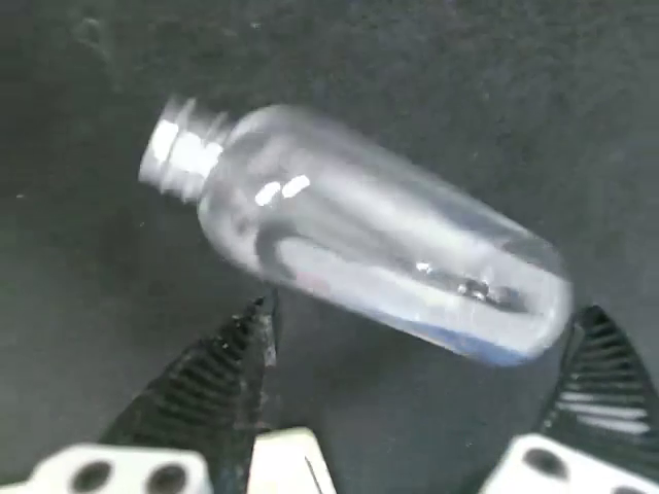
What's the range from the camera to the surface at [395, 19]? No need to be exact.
0.12 metres
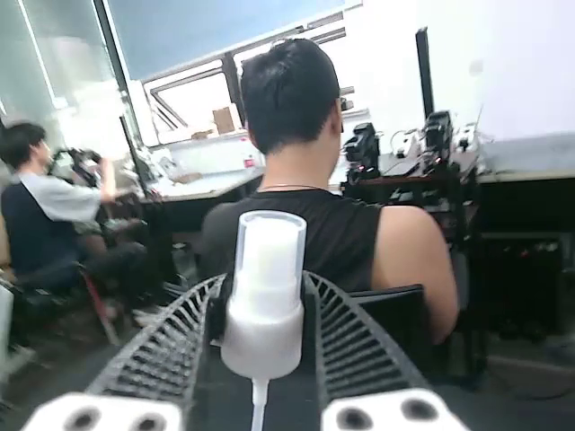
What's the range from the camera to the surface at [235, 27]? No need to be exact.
2.22 metres
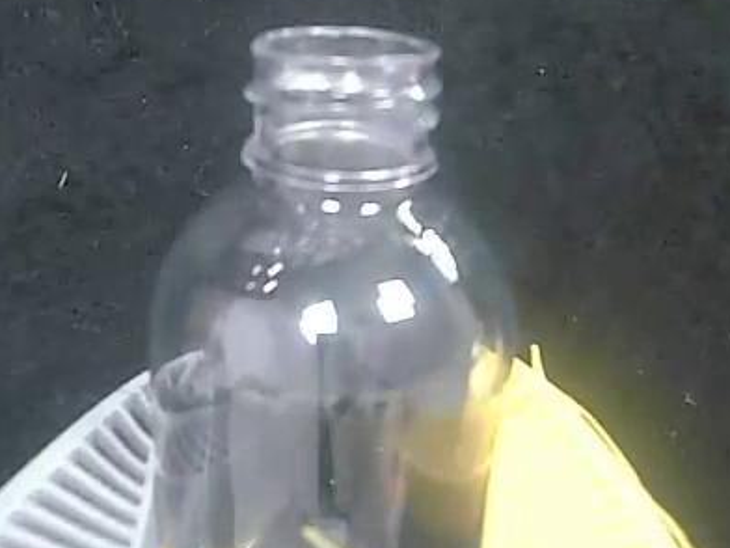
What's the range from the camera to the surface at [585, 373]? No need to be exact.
0.21 metres
